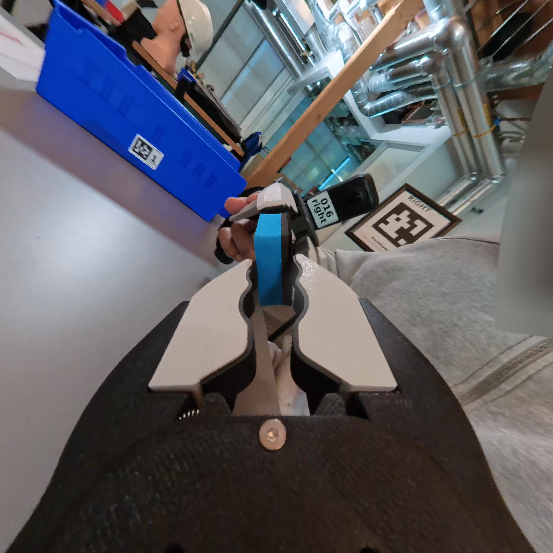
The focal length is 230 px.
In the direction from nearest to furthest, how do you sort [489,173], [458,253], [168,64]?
[458,253], [168,64], [489,173]

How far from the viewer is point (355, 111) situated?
3.772 metres

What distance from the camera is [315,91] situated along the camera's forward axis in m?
4.720

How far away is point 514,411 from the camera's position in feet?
0.651

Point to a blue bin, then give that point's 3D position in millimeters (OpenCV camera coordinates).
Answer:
(119,98), at (-206, -234, 305)

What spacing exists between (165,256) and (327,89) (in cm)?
298.5

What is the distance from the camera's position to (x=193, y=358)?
71mm

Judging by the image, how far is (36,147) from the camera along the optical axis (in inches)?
8.88

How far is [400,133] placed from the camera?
346.0cm

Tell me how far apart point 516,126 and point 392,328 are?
11.963 ft

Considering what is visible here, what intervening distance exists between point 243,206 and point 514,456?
28.5 cm

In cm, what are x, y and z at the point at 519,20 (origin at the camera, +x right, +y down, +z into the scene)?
(217.8, -229.7, 207.8)

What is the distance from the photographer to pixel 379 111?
339.4 cm

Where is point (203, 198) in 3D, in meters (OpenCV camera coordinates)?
(-0.124, -0.134, 0.396)

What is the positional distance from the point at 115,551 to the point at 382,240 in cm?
93.9

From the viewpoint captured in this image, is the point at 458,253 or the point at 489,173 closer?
the point at 458,253

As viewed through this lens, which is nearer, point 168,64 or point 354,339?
point 354,339

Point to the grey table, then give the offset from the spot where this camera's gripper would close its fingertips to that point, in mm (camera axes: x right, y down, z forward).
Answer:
(75,269), offset (-143, 4, 22)

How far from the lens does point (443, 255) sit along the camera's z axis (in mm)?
336
